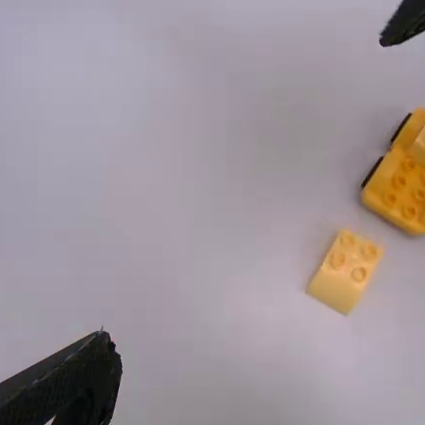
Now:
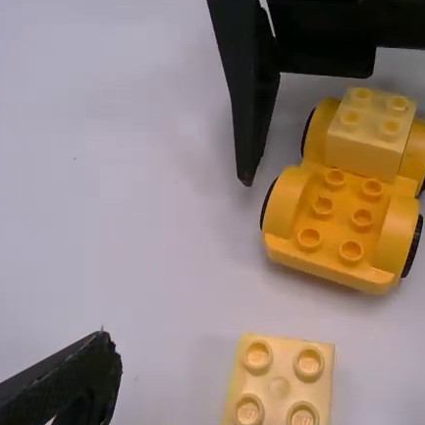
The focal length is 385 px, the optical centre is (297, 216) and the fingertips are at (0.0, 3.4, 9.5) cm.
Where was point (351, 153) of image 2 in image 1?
out of view
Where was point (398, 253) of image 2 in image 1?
out of view
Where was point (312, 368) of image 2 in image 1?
[371, 255]
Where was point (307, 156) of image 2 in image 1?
[396, 146]
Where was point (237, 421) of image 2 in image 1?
[332, 263]
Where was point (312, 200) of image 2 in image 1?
[396, 177]
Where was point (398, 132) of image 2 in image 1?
out of view
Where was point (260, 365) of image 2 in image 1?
[349, 244]
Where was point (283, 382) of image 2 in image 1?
[356, 255]
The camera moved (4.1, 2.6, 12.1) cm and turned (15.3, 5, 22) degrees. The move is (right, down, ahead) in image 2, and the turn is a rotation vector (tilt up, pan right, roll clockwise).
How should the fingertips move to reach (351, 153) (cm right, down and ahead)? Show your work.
In image 1: out of view, so can't triangulate
Estimated depth ≈ 15.9 cm
Right of the camera = (x - centre x) · depth / focal length = (351 - 297) · 15.9 / 385 = 2.2 cm
Down from the camera = (y - centre y) · depth / focal length = (153 - 216) · 15.9 / 385 = -2.6 cm
From the fingertips = (right, down, depth) - fingertips = (2.2, -2.6, 15.9) - (0.0, 3.4, 9.5) = (2.2, -6.0, 6.4) cm
If I closed now, would that point be between the fingertips? no
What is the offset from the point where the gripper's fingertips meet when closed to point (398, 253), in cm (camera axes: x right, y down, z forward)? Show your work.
In image 1: out of view, so can't triangulate
Estimated depth ≈ 13.9 cm
Right of the camera = (x - centre x) · depth / focal length = (398 - 297) · 13.9 / 385 = 3.6 cm
Down from the camera = (y - centre y) · depth / focal length = (253 - 216) · 13.9 / 385 = 1.3 cm
From the fingertips = (right, down, depth) - fingertips = (3.6, 1.3, 13.9) - (0.0, 3.4, 9.5) = (3.6, -2.1, 4.4) cm
If I closed now, would that point be between the fingertips? no
